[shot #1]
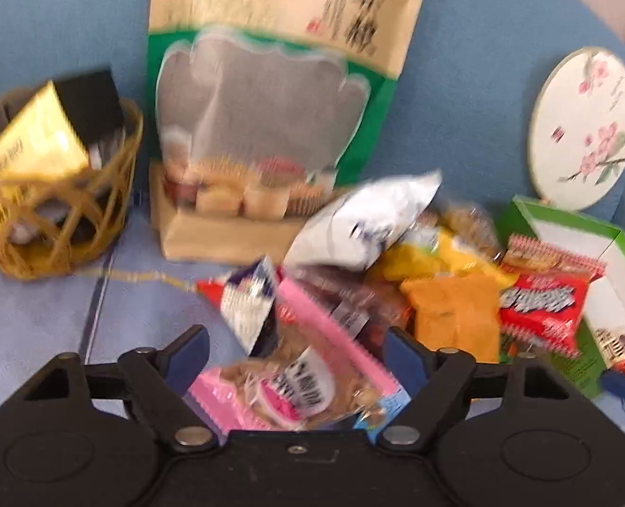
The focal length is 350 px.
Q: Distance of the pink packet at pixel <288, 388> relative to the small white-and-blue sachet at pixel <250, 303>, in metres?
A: ~0.053 m
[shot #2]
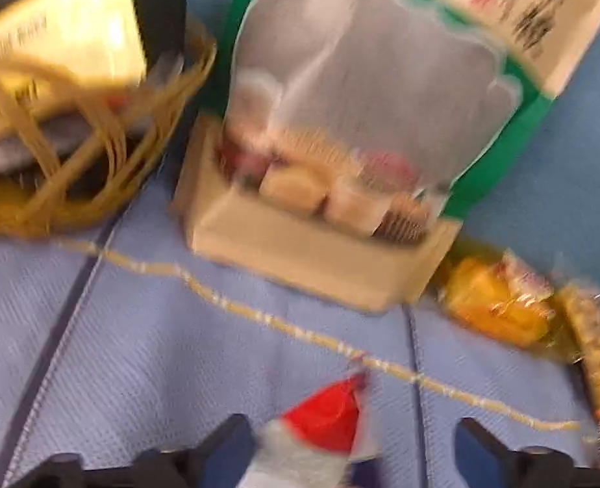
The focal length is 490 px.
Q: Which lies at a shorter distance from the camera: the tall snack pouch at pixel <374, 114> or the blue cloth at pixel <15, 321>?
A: The blue cloth
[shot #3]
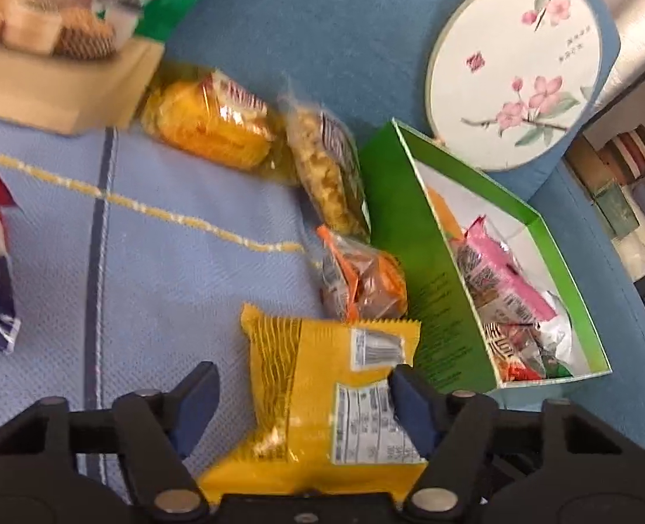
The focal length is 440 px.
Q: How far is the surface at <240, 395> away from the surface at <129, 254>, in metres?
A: ~0.079 m
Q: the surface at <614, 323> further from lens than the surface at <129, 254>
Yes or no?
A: Yes
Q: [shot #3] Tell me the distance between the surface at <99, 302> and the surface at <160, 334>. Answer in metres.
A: ~0.029 m
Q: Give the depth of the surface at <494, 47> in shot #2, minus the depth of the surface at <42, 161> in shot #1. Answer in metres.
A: 0.062 m
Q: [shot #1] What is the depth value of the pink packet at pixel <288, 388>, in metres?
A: ~0.143 m
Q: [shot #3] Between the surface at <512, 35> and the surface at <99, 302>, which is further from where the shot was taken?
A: The surface at <512, 35>
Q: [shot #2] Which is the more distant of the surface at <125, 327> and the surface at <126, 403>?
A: The surface at <125, 327>
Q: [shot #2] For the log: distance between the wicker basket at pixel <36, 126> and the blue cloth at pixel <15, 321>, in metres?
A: ~0.069 m
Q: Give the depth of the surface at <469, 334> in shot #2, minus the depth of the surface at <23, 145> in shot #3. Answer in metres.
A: 0.104 m
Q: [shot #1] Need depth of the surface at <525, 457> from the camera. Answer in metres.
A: ~0.048 m
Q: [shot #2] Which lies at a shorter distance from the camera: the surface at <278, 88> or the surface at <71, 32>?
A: The surface at <71, 32>
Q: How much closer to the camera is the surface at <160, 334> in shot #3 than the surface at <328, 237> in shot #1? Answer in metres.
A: 0.029 m
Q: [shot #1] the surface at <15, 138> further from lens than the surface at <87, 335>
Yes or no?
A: No
